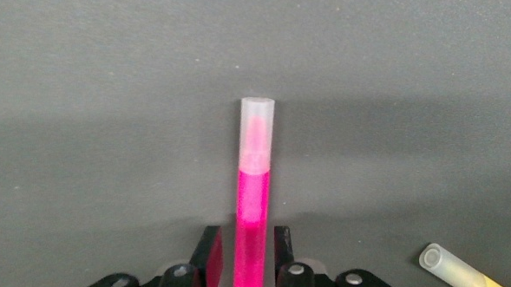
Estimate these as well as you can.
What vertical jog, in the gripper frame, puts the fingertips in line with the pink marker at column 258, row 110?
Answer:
Up: 0.073 m
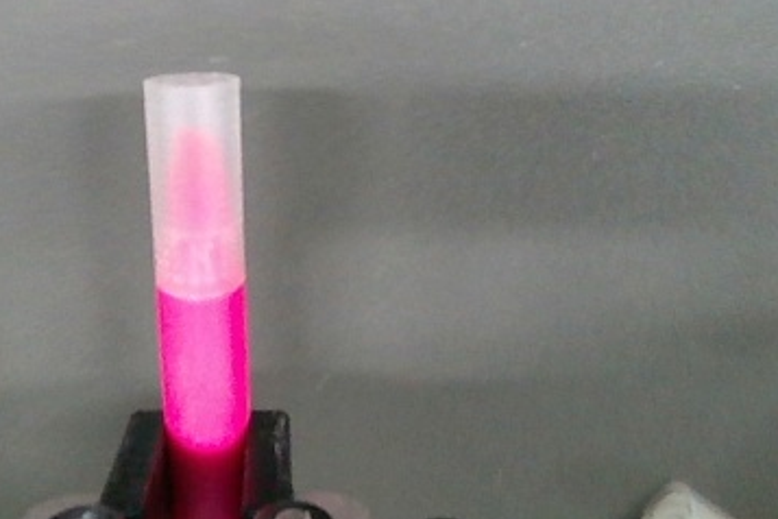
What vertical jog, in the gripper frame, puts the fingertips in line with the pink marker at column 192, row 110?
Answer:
Up: 0.076 m
